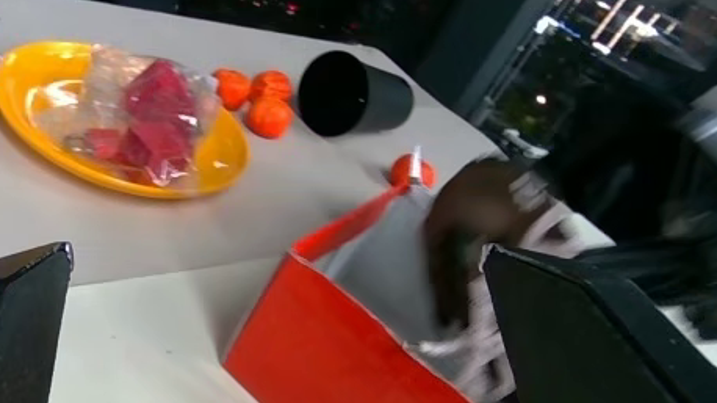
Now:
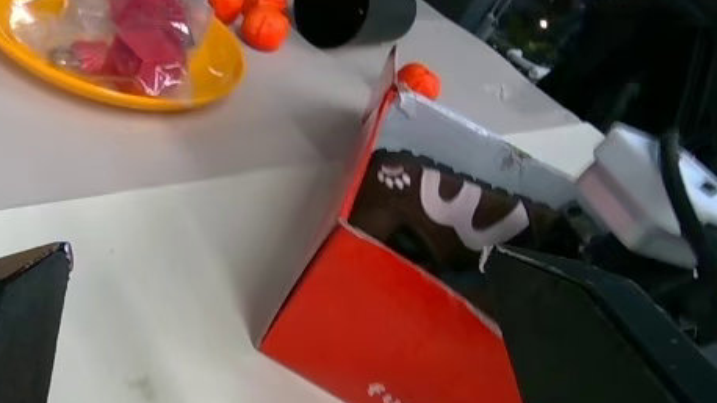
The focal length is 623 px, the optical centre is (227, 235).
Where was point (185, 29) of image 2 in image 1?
[193, 121]
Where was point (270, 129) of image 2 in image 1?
[269, 217]
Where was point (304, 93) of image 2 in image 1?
[304, 180]
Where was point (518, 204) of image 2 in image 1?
hidden
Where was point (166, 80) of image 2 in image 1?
[173, 172]
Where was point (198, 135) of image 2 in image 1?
[200, 222]
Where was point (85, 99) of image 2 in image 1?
[95, 185]
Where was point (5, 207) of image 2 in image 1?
hidden
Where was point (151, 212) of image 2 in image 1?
[152, 300]
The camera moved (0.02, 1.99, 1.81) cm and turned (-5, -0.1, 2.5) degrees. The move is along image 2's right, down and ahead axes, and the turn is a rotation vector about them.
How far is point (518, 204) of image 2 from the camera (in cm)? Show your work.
Same point in image 1: hidden, so can't triangulate
Depth ≈ 31.5 cm
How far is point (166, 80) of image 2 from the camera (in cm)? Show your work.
Same point in image 1: (173, 172)
Lens distortion: small
With the camera's turn undone = (173, 172) rotated by (5, 0.1, -2.5) degrees = (169, 119)
Shift in y = 119 - 80 = 39 px
Pixels from centre = 119 - 235 = -116 px
Depth = (focal length · move down - pixels from centre · move ahead) / shift = (623 · 1.99 - (-116) · 1.81) / 39 = (1239.77 - (-209.96)) / 39 = 1449.73 / 39 = 37.2 cm
